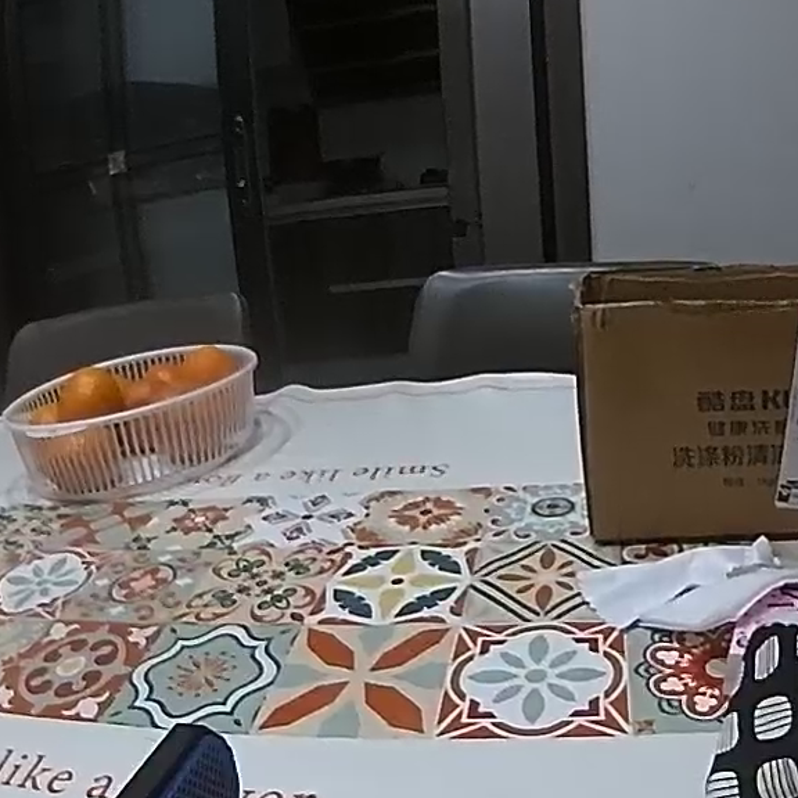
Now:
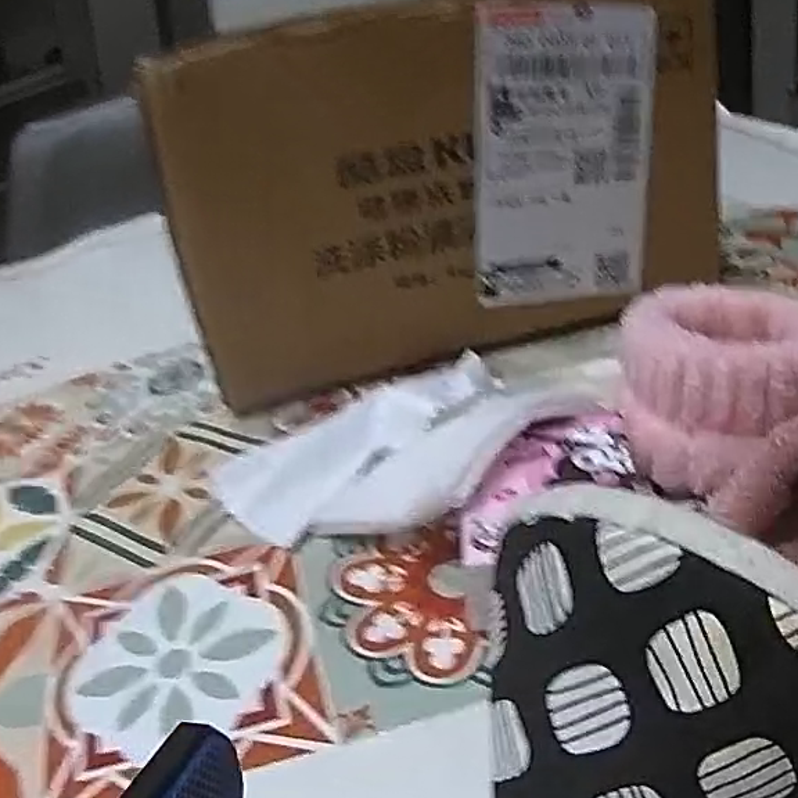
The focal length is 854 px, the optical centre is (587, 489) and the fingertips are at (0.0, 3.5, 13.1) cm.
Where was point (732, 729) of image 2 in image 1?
out of view
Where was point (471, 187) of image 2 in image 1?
[783, 426]
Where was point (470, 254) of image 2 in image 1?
[775, 470]
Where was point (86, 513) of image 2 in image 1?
[482, 579]
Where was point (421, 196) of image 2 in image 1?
[749, 426]
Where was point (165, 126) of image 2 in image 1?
[589, 349]
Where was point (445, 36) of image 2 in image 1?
[779, 322]
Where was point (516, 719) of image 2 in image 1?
[735, 721]
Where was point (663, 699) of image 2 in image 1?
out of view
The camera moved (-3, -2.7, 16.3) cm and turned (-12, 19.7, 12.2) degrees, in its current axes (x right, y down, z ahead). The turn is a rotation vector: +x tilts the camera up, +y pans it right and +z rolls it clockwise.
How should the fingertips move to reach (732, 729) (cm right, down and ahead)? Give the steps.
Match in image 1: out of view, so can't triangulate
Estimated depth ≈ 14.2 cm
Right of the camera ≈ 2.5 cm
Down from the camera ≈ 4.2 cm
From the fingertips = (right, down, depth) - fingertips = (2.5, 4.2, 14.2) - (0.0, 3.5, 13.1) = (2.5, 0.7, 1.1) cm
Would closing now pinch that exact spot? maybe
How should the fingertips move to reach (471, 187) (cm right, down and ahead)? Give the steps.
Match in image 1: (783, 426)
Lens distortion: too large to triangulate
Estimated depth ≈ 31.9 cm
Right of the camera ≈ -4.6 cm
Down from the camera ≈ -11.9 cm
From the fingertips = (right, down, depth) - fingertips = (-4.6, -11.9, 31.9) - (0.0, 3.5, 13.1) = (-4.6, -15.4, 18.8) cm
Would closing now pinch that exact spot? no
